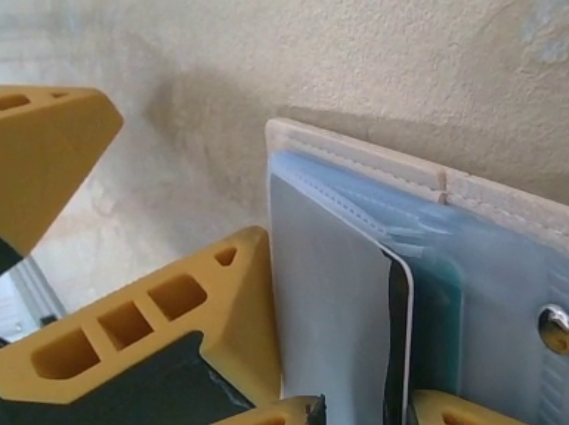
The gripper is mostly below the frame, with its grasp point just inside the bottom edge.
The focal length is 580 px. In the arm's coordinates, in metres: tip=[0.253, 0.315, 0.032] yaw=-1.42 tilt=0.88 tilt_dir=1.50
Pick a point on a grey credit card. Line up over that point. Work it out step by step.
Grey credit card: at (337, 303)
Where the gripper would land: (397, 401)
Error right in the picture ≈ -0.020 m
Error up in the picture ≈ 0.010 m
Picture right, in the arm's axes = (cos(yaw), sin(yaw)) = (cos(-1.42), sin(-1.42)) = (0.150, -0.989)
Picture up, in the arm's axes = (-sin(yaw), cos(yaw)) = (0.989, 0.150)
Move = error right · picture right + error up · picture up = -0.020 · (0.150, -0.989) + 0.010 · (0.989, 0.150) = (0.007, 0.021) m
Goal = tip + move = (0.253, 0.315) + (0.007, 0.021) = (0.260, 0.336) m
Distance to move = √(0.007² + 0.021²) = 0.022 m
Lined up before the move (within 0.02 m)? 0.022 ≥ 0.02, so no
